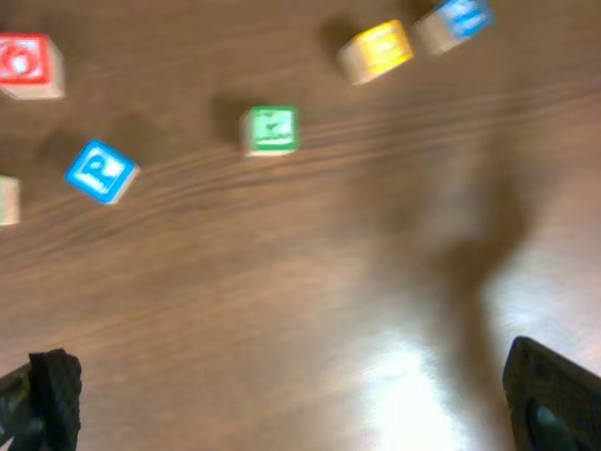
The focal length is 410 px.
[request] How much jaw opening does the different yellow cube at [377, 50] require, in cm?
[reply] about 3.2 cm
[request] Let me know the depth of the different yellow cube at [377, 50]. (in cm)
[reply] about 29.3 cm
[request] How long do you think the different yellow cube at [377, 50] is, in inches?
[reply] about 1.9 in
